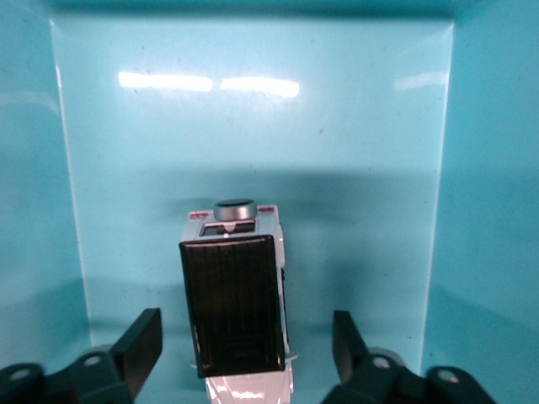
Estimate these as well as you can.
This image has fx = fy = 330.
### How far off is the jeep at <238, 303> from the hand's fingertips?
0.8 in.

